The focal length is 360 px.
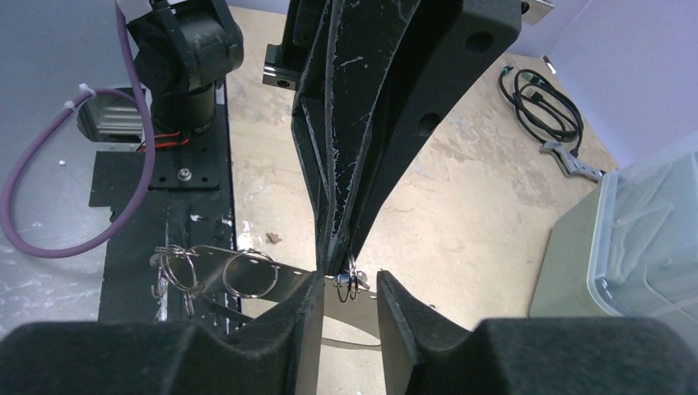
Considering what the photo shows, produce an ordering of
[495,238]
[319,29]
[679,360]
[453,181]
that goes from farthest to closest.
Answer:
[453,181]
[495,238]
[319,29]
[679,360]

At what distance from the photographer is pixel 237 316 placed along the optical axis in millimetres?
325

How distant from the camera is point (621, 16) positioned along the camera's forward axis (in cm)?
70.1

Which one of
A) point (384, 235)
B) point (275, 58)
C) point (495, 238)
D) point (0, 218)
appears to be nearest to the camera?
point (275, 58)

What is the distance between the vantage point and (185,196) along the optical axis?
0.368 meters

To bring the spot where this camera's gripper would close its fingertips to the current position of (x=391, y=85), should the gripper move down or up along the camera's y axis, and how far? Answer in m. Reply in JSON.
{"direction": "up", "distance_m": 0.066}

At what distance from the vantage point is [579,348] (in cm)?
3.3

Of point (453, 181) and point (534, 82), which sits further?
point (534, 82)

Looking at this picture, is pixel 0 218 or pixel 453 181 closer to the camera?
pixel 0 218

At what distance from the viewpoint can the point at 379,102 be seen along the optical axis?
0.127 m

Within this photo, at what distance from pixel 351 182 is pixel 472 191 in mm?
410

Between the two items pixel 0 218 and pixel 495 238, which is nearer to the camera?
pixel 0 218

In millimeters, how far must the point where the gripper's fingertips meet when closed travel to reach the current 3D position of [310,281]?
31

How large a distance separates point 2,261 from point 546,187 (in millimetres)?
660

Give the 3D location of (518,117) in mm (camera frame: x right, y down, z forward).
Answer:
(298, -156, 650)

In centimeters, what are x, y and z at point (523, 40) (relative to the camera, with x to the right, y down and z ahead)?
(37.8, -36.5, 80.1)

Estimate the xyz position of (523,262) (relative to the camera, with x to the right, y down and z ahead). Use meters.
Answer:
(0.221, 0.079, 0.470)

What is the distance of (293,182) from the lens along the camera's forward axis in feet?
1.391

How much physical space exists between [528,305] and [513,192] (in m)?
0.178

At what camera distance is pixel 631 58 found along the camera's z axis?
0.685 meters

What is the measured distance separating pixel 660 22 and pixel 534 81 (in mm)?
219

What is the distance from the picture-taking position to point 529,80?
2.431 ft

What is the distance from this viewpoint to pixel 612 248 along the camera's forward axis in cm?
35.2

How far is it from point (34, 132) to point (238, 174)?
19.9cm

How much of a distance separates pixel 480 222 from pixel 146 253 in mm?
394

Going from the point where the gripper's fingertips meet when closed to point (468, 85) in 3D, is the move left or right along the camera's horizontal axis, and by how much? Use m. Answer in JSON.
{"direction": "right", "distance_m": 0.039}

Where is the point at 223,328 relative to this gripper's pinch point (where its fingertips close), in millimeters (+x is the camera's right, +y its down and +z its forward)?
(-116, 86, 168)
